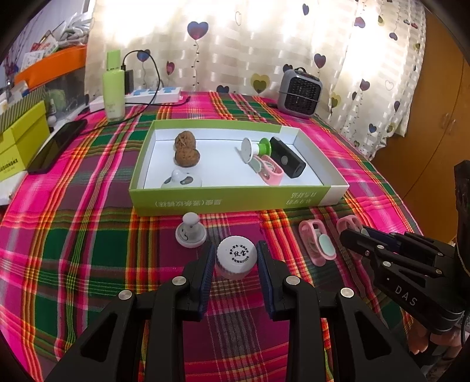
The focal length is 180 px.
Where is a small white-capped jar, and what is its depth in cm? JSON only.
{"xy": [236, 260], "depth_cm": 10.6}
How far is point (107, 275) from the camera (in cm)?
11.1
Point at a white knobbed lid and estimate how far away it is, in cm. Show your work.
Location: (191, 232)
Edge pixels: (176, 239), (202, 224)
Apparent size = √((202 - 176)² + (239 - 224)²) = 30 px
Actual size ≈ 2.5 cm
Distance = focal length × actual size / apparent size = 180 × 2.5 / 30 = 15.0 cm
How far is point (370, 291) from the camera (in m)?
0.134
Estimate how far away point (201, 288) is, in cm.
7.4
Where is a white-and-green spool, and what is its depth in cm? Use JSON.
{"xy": [254, 148], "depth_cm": 22.4}
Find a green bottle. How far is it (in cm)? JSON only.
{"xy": [113, 85], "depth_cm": 23.3}
